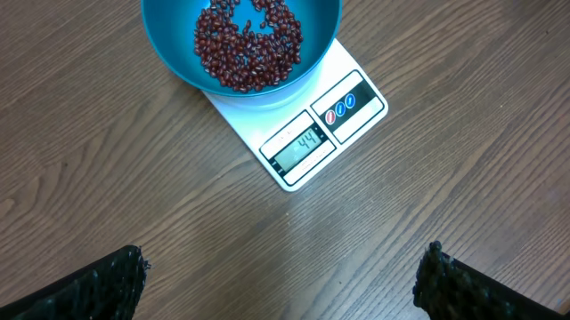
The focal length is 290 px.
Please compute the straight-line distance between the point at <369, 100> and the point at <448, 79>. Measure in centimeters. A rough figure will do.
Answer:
11 centimeters
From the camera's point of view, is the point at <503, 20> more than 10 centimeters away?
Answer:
Yep
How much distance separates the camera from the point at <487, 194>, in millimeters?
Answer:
337 millimeters
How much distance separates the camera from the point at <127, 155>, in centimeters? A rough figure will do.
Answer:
33 centimeters
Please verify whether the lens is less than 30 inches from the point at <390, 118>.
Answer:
Yep
